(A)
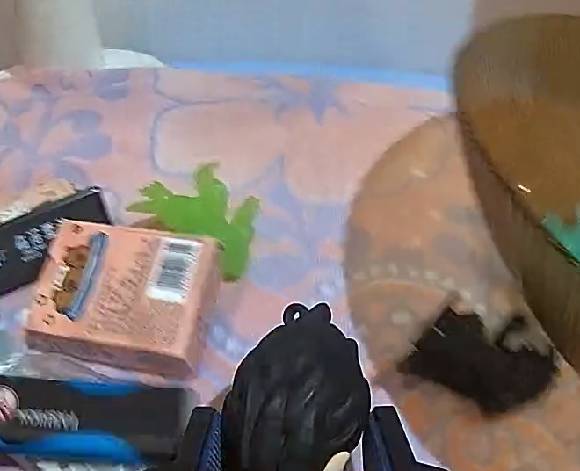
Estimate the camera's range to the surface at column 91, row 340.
roughly 0.147 m

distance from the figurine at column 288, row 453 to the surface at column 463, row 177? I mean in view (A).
roughly 0.167 m

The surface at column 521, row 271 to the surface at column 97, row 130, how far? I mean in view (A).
roughly 0.201 m

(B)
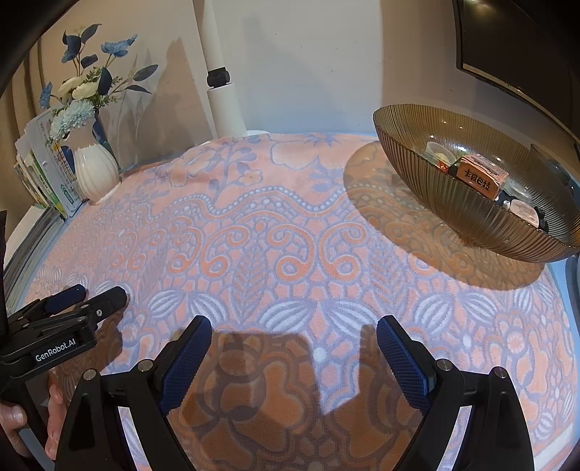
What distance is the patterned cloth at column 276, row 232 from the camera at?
roughly 0.186 m

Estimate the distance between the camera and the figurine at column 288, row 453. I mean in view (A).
roughly 0.106 m

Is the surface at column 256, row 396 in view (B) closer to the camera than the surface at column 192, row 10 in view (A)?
yes

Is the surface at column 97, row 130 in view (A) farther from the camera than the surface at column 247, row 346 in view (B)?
yes

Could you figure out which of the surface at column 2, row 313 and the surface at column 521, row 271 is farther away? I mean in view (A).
the surface at column 2, row 313

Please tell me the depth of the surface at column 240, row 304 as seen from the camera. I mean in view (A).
roughly 0.181 m

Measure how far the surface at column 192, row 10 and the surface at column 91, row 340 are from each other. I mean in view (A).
roughly 0.268 m

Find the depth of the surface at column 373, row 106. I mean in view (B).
roughly 0.305 m

